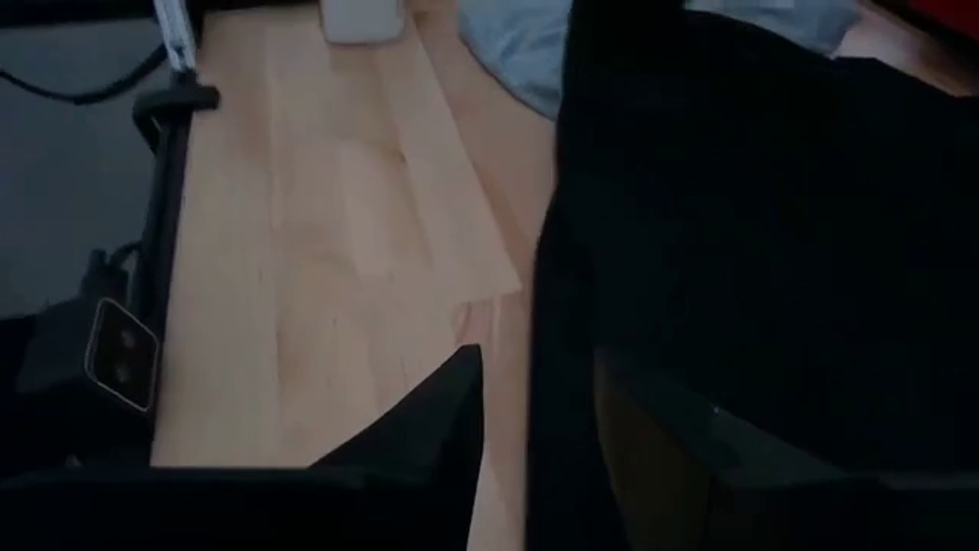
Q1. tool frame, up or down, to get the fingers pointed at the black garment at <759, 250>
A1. It's down in the gripper's frame.

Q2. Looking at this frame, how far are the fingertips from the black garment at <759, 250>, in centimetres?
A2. My estimate: 24.9 cm.

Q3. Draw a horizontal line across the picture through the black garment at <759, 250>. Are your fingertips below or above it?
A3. The fingertips appear below the black garment at <759, 250> in the picture.

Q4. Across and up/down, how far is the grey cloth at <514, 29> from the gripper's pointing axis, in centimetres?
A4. The gripper should go 0.9 cm to the right and 10.7 cm up.

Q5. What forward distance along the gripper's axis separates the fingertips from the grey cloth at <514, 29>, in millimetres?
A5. Approximately 392 mm.

